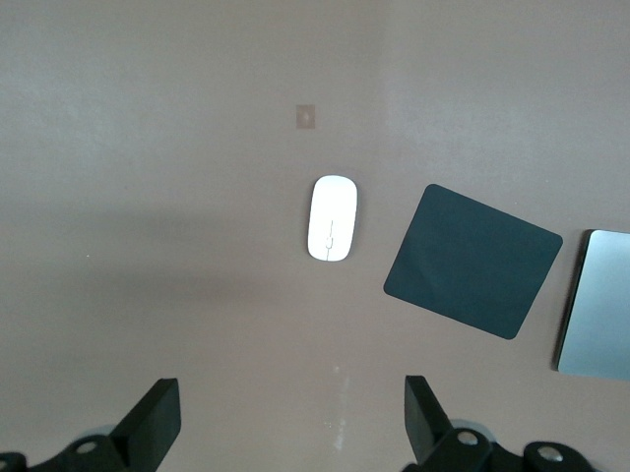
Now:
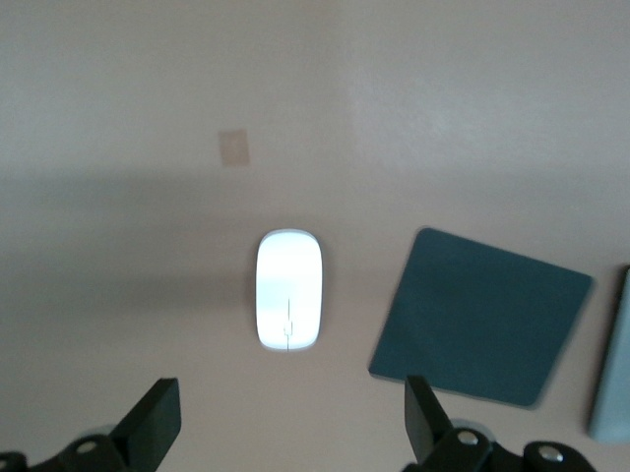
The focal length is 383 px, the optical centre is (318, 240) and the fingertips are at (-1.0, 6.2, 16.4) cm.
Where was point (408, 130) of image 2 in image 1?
[424, 113]
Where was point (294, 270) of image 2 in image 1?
[338, 202]
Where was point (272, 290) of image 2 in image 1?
[321, 214]
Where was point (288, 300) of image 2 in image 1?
[332, 221]
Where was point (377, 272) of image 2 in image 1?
[395, 213]
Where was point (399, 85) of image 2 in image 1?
[420, 82]
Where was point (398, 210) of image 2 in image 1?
[414, 170]
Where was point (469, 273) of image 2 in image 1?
[464, 222]
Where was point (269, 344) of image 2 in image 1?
[314, 254]
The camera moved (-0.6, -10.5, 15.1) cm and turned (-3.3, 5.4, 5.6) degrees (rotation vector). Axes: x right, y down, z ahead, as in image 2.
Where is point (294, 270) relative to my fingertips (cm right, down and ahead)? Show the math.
Match in image 1: (338, 202)
Lens distortion: small
Corrected for the turn = (338, 202) rotated by (3.3, -5.4, -5.6) degrees = (297, 180)
Shift in y = 180 - 270 = -90 px
Pixels from centre = 180 - 240 = -60 px
Depth = (focal length · move down - pixels from centre · move ahead) / shift = (383 · (-10.5) - (-60) · 15.1) / (-90) = (-4021.5 - (-906)) / (-90) = -3115.5 / (-90) = 34.6 cm
Right of the camera = (x - centre x) · depth / focal length = (294 - 318) · 34.6 / 383 = -2.2 cm
Down from the camera = (y - centre y) · depth / focal length = (270 - 240) · 34.6 / 383 = 2.7 cm
From the fingertips = (right, down, depth) - fingertips = (-2.2, 2.7, 34.6) - (-1.0, 6.2, 16.4) = (-1.2, -3.5, 18.2) cm
Between the fingers? no
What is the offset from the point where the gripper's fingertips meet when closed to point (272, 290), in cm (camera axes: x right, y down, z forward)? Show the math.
Match in image 1: (321, 214)
Lens distortion: small
Corrected for the turn = (321, 214) rotated by (3.3, -5.4, -5.6) degrees = (281, 193)
Shift in y = 193 - 290 = -97 px
Pixels from centre = 193 - 240 = -47 px
Depth = (focal length · move down - pixels from centre · move ahead) / shift = (383 · (-10.5) - (-47) · 15.1) / (-97) = (-4021.5 - (-709.7)) / (-97) = -3311.8 / (-97) = 34.1 cm
Right of the camera = (x - centre x) · depth / focal length = (272 - 318) · 34.1 / 383 = -4.1 cm
Down from the camera = (y - centre y) · depth / focal length = (290 - 240) · 34.1 / 383 = 4.5 cm
From the fingertips = (right, down, depth) - fingertips = (-4.1, 4.5, 34.1) - (-1.0, 6.2, 16.4) = (-3.1, -1.7, 17.7) cm
Between the fingers? no
